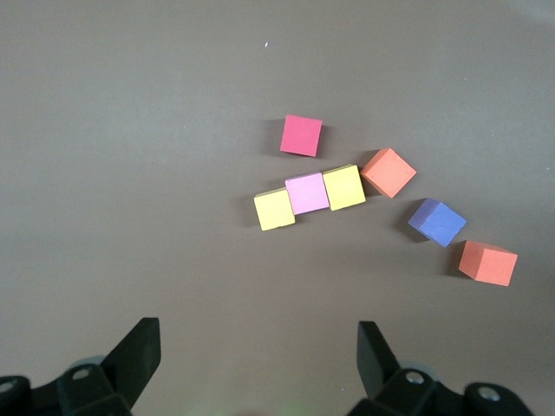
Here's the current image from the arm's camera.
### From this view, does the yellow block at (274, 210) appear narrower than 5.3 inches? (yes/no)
Yes

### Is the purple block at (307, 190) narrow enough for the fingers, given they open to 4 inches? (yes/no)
Yes

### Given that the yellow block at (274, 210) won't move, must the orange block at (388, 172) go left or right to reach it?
Left

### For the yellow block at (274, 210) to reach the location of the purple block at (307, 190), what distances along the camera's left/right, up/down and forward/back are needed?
Right: 2.2 inches; up: 1.3 inches; back: 0.1 inches

